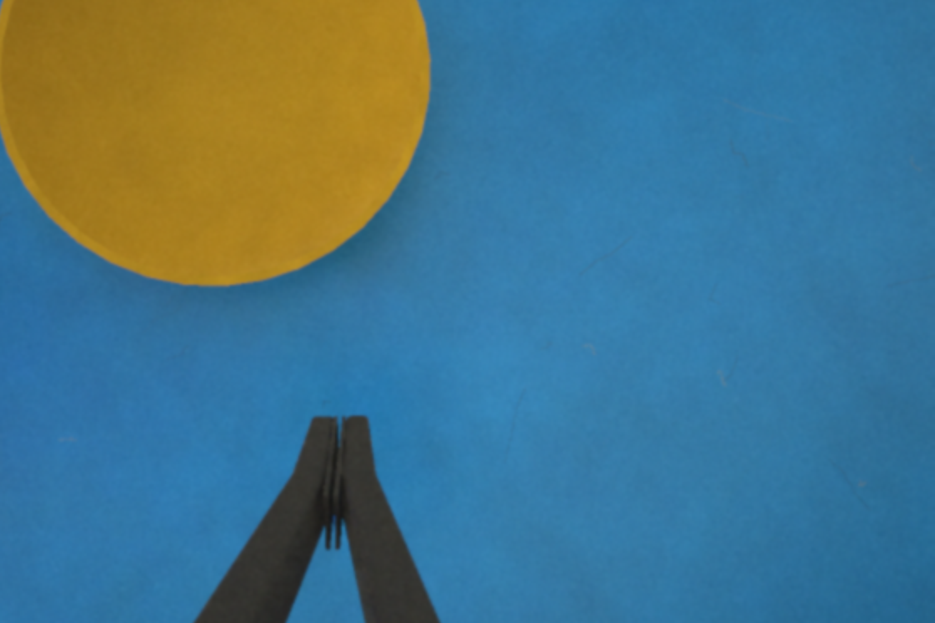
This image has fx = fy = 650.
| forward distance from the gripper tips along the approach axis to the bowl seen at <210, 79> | 108 mm |
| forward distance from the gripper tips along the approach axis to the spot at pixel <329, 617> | 41 mm |
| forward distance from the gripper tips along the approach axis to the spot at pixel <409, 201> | 97 mm |
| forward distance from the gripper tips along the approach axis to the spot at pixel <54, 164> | 79 mm |
